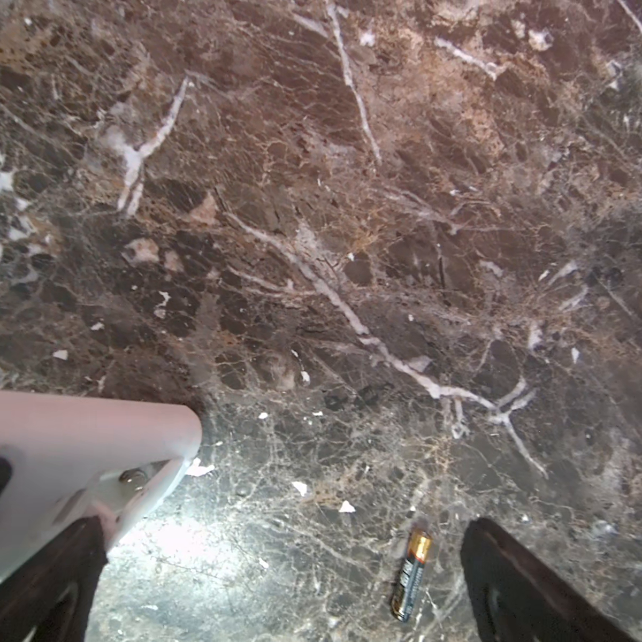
Swiping the battery @ column 411, row 575 away from the gripper: left or right, from the camera's view?
right
In a coordinate system for this image where y increases upward, would the battery @ column 411, row 575 get a lower y value than the marble @ column 437, row 222?
yes
From which side should air be blown at the marble @ column 437, row 222 to move it away from the photo's middle, right or left?
left
